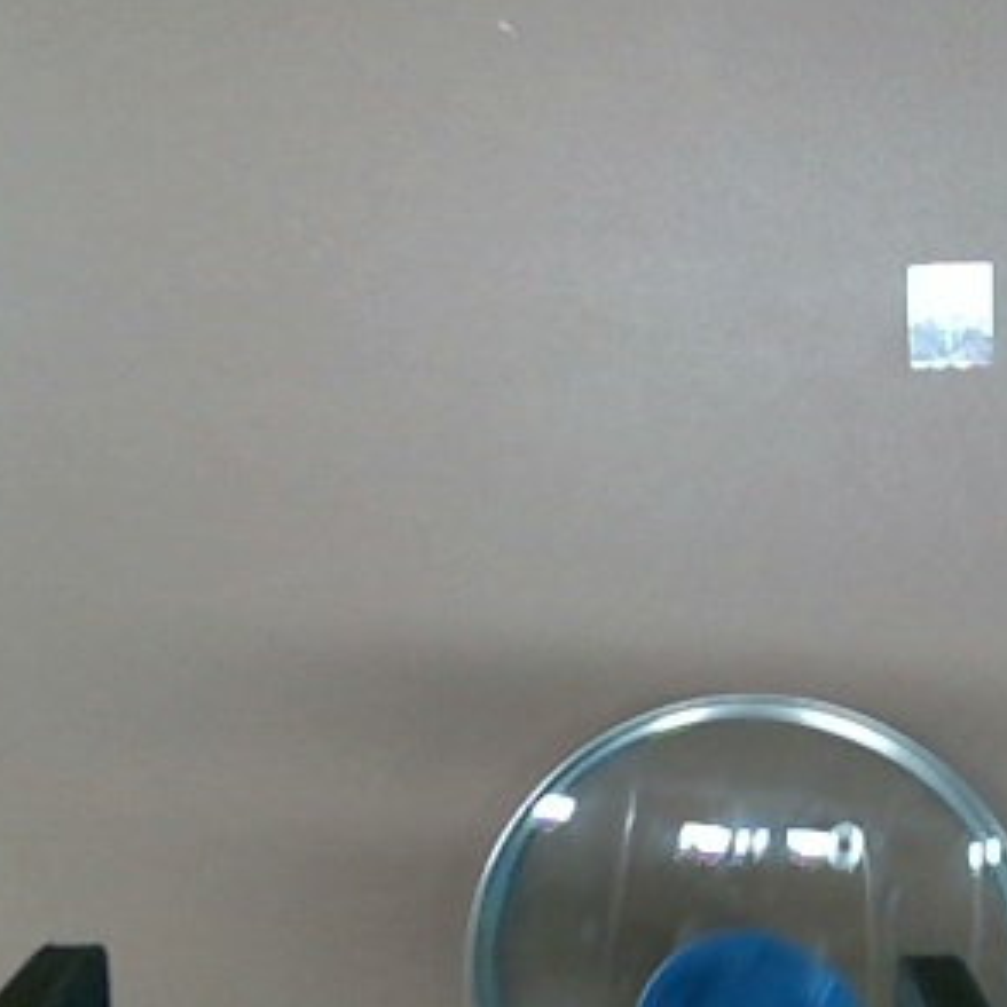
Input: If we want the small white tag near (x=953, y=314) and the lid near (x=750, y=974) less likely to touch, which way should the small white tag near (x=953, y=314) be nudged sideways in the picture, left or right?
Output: Right.
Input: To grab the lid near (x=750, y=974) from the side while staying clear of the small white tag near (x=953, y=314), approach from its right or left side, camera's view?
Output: Left.
